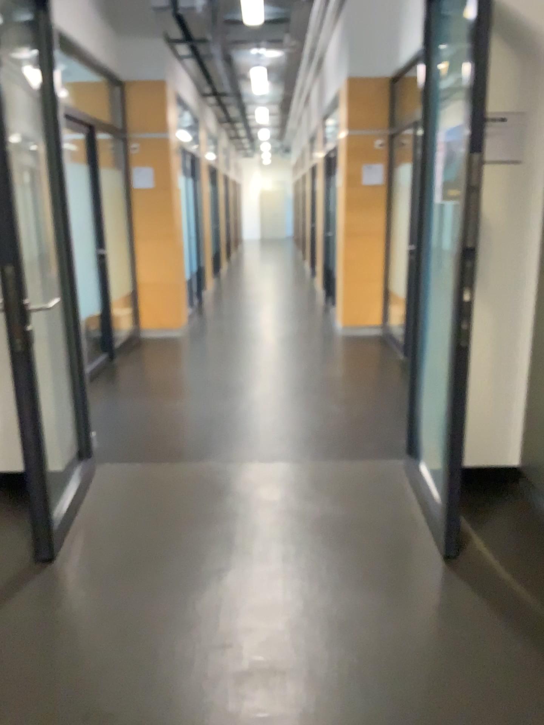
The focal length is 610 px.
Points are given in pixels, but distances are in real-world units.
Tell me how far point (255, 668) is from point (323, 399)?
2708mm

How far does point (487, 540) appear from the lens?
2.64m

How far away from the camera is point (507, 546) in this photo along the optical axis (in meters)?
2.60

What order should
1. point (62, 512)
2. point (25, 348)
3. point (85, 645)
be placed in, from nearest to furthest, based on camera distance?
point (85, 645) < point (25, 348) < point (62, 512)

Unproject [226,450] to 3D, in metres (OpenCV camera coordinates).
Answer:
(-0.28, 0.53, 3.64)

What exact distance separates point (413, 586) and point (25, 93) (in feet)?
7.55

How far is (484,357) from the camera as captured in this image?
121 inches

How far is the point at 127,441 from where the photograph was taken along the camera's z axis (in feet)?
12.4

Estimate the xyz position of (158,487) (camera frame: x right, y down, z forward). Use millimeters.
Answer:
(-590, 653, 3166)

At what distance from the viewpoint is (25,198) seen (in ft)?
7.36

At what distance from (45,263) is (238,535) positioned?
1408 mm

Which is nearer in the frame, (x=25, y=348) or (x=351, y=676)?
(x=351, y=676)

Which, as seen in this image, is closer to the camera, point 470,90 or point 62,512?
point 470,90

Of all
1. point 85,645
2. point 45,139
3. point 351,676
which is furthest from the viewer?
point 45,139

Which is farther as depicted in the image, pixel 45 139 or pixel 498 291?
pixel 498 291

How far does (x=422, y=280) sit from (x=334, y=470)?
44.2 inches

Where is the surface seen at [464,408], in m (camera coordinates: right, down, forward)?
(0.75, 0.19, 2.41)

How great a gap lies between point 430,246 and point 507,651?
1685 mm

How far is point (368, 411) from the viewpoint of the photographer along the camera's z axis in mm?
4285

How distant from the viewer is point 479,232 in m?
2.31

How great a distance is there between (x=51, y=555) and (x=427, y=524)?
63.3 inches

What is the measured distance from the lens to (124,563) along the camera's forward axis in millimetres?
2498

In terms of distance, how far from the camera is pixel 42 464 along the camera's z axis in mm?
2457
